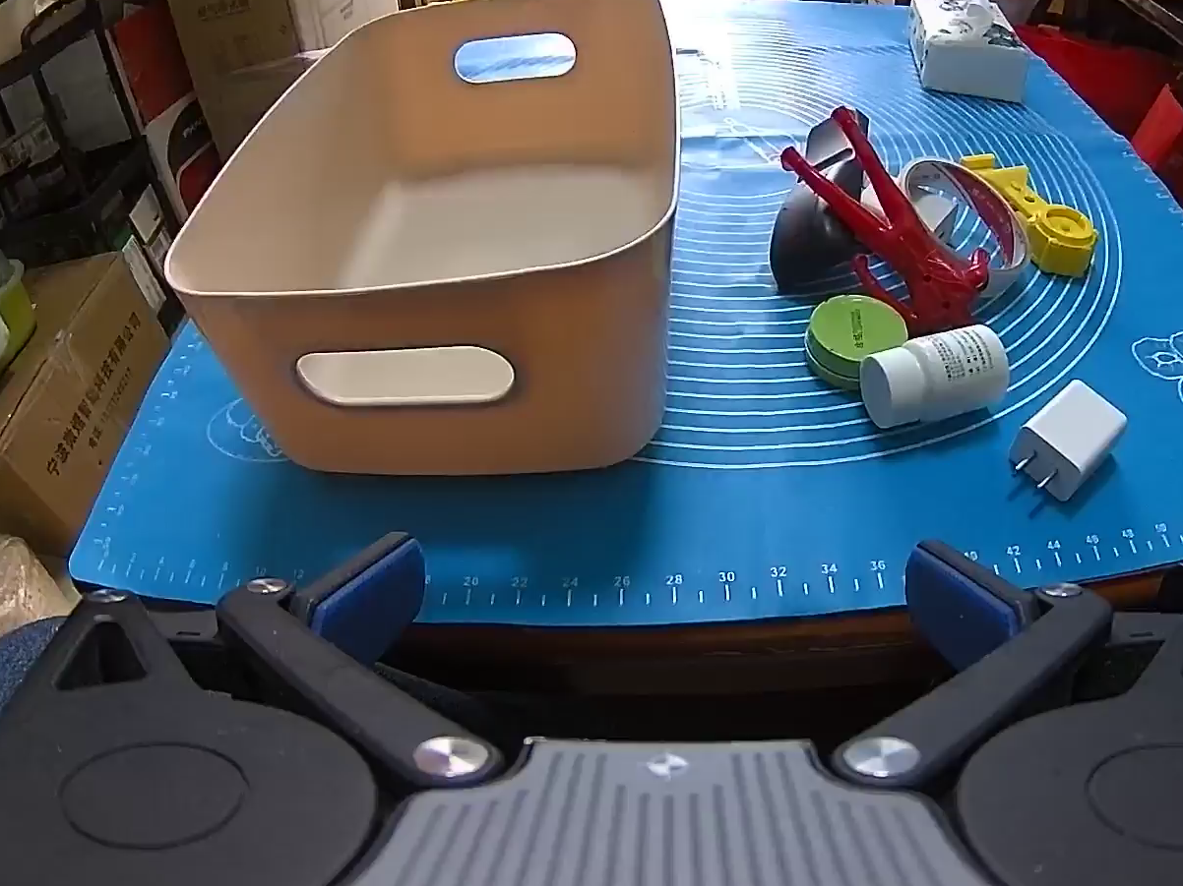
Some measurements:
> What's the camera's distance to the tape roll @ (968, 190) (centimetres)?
Approx. 40.5 cm
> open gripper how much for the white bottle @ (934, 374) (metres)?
Approx. 0.037 m
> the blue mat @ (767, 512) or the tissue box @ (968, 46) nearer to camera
The blue mat
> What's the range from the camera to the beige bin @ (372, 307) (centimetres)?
Approx. 21.3 cm
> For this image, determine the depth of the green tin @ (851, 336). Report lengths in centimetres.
Approx. 33.1 cm
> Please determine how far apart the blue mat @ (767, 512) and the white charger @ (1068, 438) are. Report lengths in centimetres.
Approx. 13.4 cm
